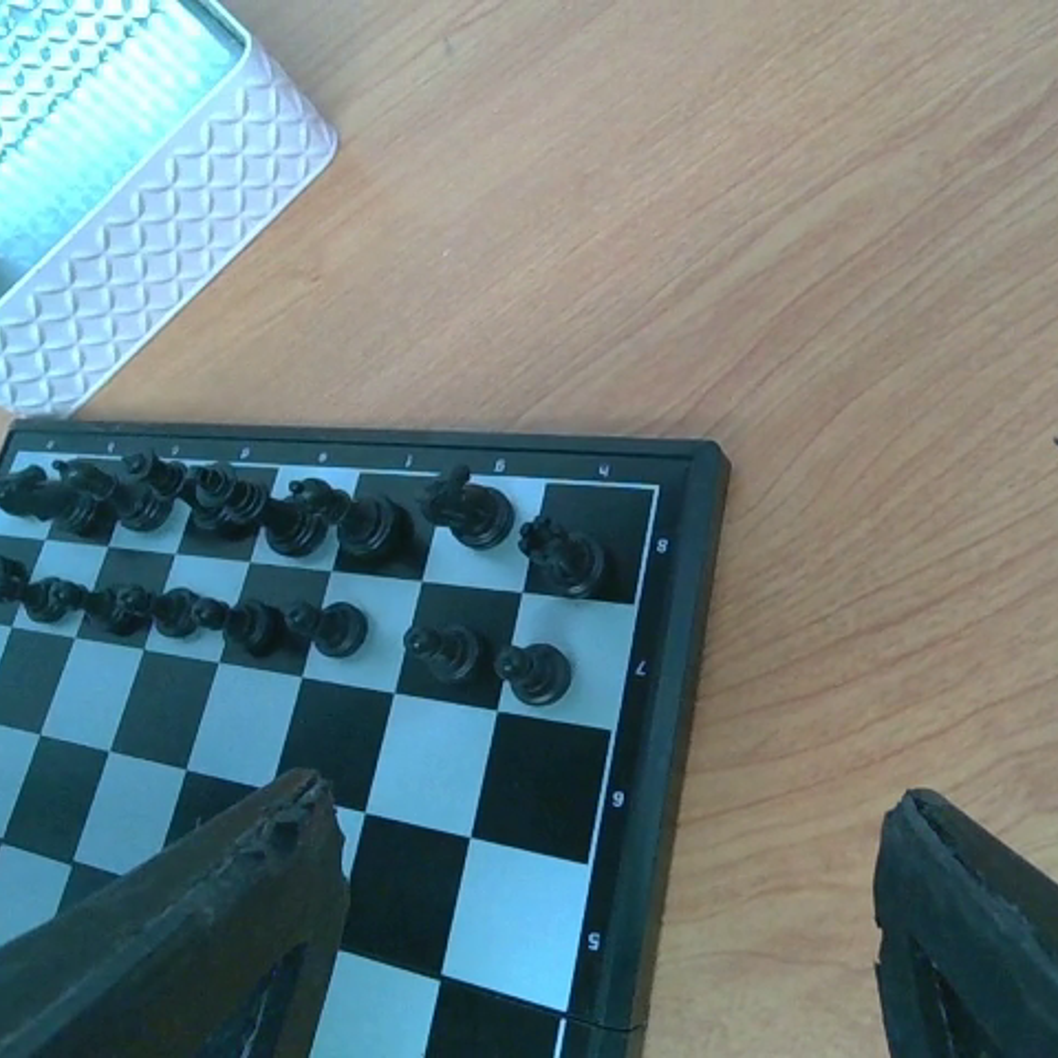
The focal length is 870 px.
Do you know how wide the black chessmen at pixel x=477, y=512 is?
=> around 0.6 inches
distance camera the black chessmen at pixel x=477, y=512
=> around 9.0 inches
